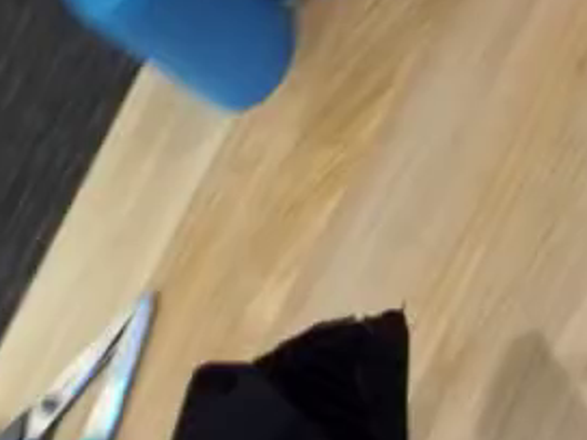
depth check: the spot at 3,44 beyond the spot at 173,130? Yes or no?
Yes
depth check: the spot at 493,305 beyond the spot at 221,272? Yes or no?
No
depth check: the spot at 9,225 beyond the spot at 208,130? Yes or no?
Yes
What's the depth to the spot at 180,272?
Approx. 465mm
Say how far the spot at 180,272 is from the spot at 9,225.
Approx. 1692mm
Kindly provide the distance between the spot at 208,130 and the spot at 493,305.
Approx. 208mm
